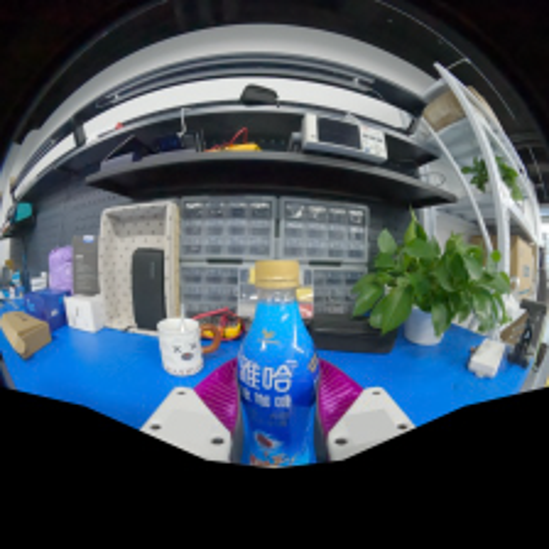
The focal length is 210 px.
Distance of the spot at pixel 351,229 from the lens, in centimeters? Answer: 60.7 cm
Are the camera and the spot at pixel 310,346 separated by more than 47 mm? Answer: yes
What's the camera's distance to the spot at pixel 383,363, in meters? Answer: 0.393 m
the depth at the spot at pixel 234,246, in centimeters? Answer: 58.3 cm
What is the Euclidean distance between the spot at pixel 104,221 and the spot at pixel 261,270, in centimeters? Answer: 61.5 cm
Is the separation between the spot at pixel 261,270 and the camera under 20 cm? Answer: yes
